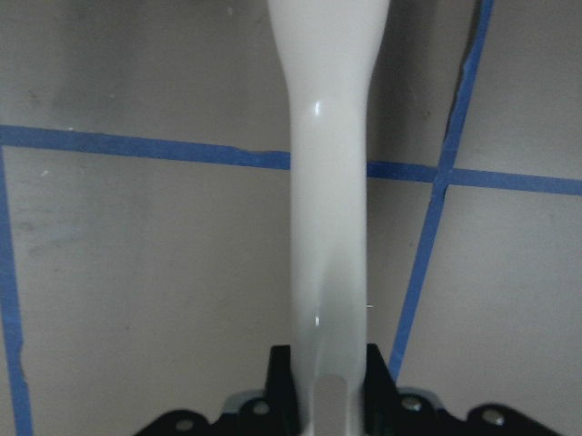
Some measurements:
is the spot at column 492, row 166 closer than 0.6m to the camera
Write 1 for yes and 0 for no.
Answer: 1
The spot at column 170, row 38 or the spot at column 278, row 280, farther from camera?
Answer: The spot at column 278, row 280
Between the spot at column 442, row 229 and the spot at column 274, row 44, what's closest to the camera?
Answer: The spot at column 274, row 44
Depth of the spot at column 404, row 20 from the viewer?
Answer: 0.21m
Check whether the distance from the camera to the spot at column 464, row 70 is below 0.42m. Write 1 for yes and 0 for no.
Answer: 1
